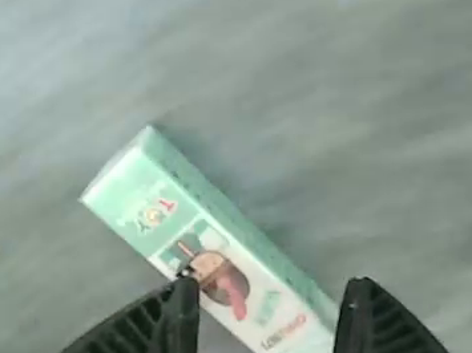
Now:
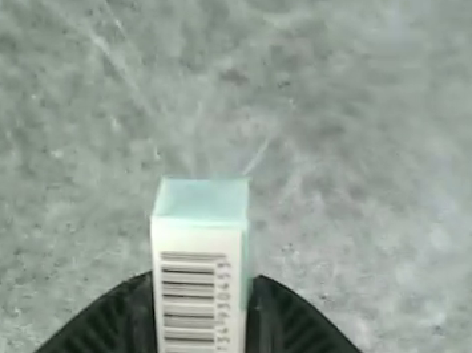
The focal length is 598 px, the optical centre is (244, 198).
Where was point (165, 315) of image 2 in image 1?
moved
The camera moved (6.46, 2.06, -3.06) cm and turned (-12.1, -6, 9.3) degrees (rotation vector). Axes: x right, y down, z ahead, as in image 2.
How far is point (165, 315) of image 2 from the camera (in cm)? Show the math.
Match in image 1: it moved, so can't triangulate
Depth ≈ 11.9 cm
